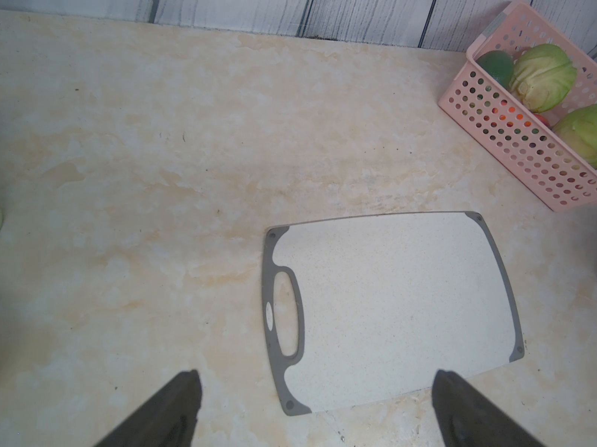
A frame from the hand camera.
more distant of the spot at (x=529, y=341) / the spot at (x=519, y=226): the spot at (x=519, y=226)
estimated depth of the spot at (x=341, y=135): 37 centimetres
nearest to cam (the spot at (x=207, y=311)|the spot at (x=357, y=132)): the spot at (x=207, y=311)
